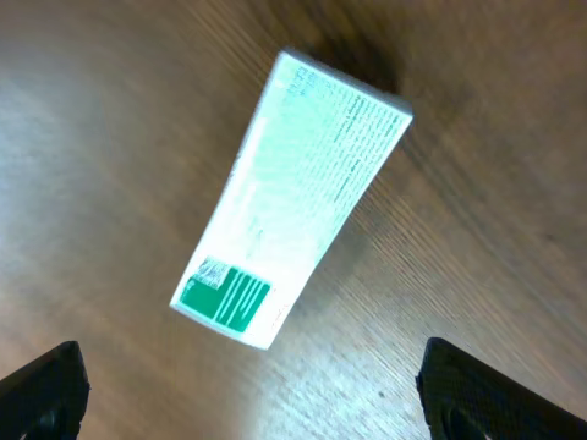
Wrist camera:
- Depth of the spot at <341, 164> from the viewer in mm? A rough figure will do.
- The spot at <341, 164> sits about 143 millimetres away.
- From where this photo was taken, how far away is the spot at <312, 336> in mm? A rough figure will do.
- Close to 210 millimetres.
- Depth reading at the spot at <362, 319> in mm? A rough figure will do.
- Somewhere near 204 millimetres.
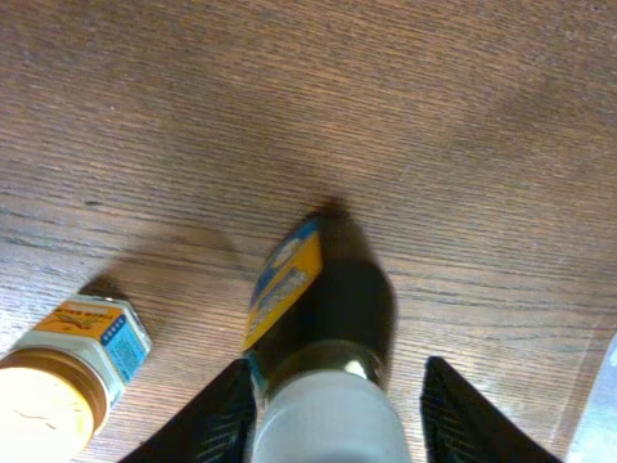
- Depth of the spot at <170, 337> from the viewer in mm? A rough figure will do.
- The spot at <170, 337> sits about 188 millimetres away.
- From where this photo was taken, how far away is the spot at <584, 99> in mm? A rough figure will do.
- Close to 157 millimetres.
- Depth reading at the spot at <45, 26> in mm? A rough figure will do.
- Somewhere near 153 millimetres.
